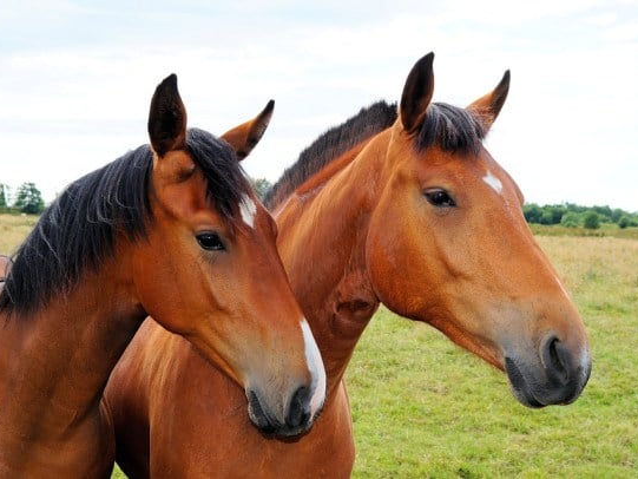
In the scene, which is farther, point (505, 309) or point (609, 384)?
point (609, 384)

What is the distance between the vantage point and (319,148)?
3264 millimetres

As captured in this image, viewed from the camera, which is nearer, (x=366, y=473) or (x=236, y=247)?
(x=236, y=247)

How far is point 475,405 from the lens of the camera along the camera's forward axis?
7622mm

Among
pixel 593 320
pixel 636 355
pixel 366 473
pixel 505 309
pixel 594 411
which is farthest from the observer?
pixel 593 320

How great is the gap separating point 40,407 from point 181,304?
782 millimetres

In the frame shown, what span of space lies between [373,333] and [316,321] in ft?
27.0

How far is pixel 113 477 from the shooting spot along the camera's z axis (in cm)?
604

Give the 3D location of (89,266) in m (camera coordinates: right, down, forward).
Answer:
(-0.83, 0.10, 2.57)

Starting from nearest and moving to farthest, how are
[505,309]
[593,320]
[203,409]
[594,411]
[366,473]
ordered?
[505,309] → [203,409] → [366,473] → [594,411] → [593,320]

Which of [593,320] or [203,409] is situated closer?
[203,409]

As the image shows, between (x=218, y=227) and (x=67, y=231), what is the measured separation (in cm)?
64

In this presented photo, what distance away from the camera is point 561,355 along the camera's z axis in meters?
2.20

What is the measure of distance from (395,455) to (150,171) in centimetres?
454

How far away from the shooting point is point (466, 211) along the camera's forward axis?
245 centimetres

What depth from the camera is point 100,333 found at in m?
2.61

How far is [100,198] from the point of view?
2552 mm

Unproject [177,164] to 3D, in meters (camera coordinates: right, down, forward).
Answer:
(-0.48, -0.26, 2.41)

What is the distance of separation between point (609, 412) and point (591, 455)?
49.9 inches

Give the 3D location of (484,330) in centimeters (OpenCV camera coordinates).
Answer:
(57, 32, 241)

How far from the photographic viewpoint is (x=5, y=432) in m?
2.69

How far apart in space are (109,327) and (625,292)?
44.3 feet

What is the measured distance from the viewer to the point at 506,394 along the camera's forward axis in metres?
8.07
